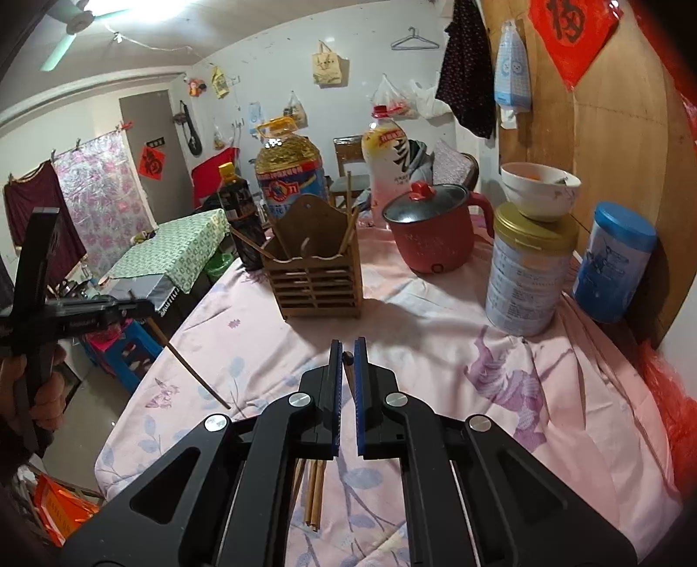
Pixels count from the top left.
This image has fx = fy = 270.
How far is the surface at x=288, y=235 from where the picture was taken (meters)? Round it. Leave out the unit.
0.4
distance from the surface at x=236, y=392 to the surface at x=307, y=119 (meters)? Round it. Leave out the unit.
2.6
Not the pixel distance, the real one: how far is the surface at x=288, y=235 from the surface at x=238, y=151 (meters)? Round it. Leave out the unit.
2.8
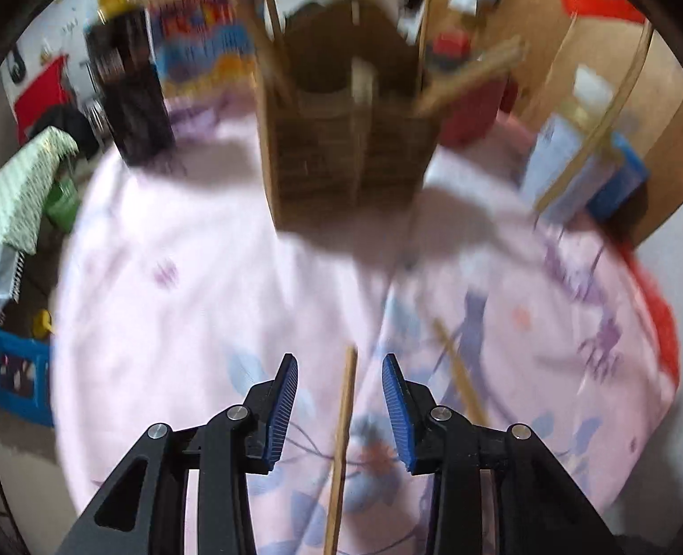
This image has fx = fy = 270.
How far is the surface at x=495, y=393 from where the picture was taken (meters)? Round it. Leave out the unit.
0.2
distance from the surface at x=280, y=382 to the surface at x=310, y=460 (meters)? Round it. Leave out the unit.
0.1
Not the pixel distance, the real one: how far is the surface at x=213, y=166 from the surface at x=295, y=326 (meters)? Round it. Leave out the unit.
0.2
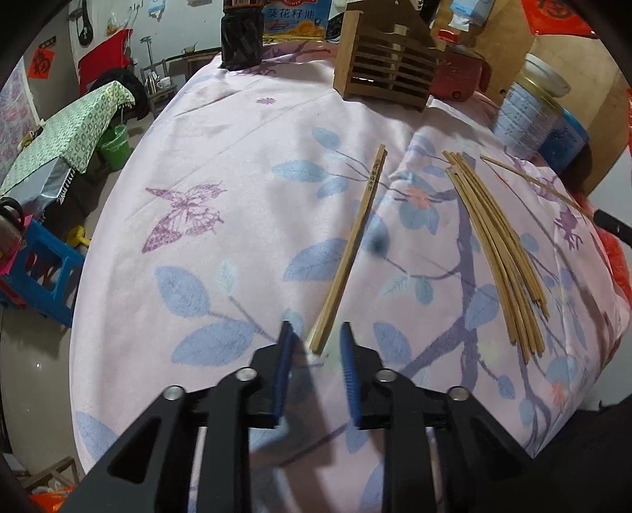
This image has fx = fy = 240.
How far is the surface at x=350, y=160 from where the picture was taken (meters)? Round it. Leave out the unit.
0.2
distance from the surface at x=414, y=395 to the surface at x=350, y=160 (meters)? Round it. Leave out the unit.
0.2
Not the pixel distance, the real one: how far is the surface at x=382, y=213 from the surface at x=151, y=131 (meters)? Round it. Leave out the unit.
0.3
